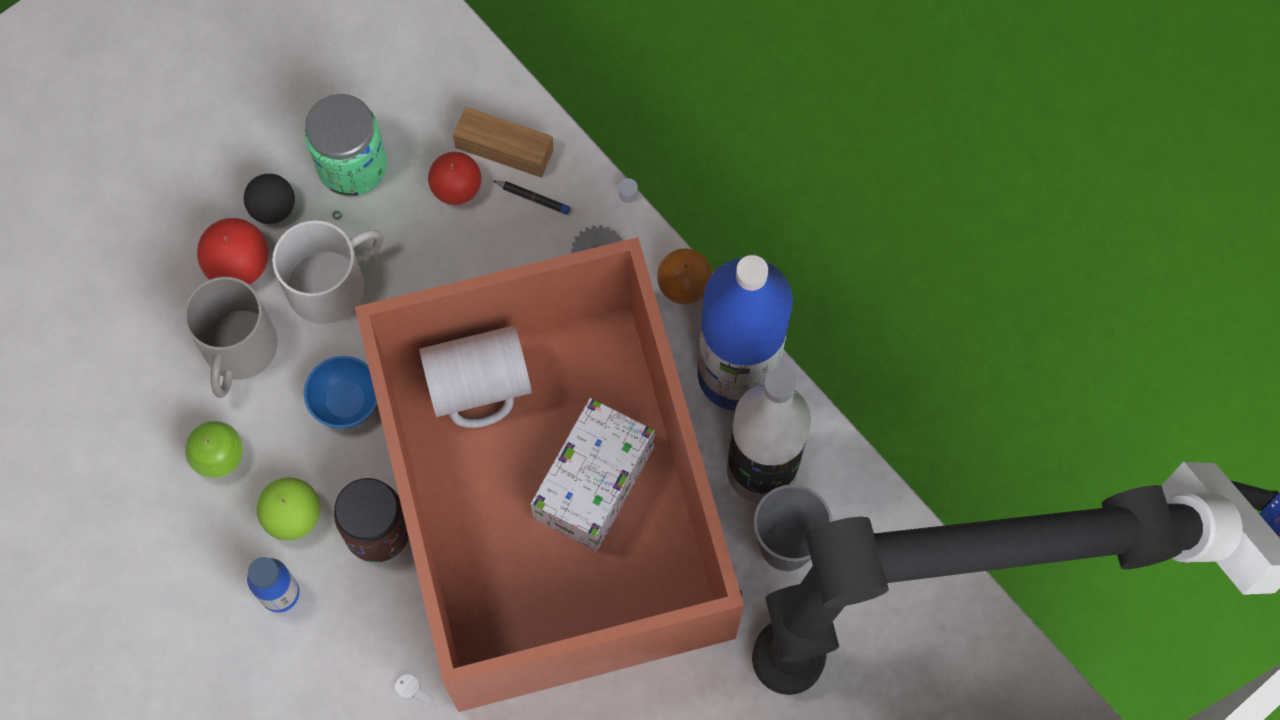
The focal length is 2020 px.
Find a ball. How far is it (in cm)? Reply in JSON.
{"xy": [269, 198], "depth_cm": 223.2}
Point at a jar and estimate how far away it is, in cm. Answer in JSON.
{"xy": [371, 520], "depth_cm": 207.1}
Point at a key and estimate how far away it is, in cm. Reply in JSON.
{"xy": [412, 690], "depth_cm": 210.7}
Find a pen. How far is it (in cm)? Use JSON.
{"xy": [534, 197], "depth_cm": 228.0}
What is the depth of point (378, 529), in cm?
206.8
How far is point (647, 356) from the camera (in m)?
2.19
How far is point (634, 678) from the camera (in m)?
2.12
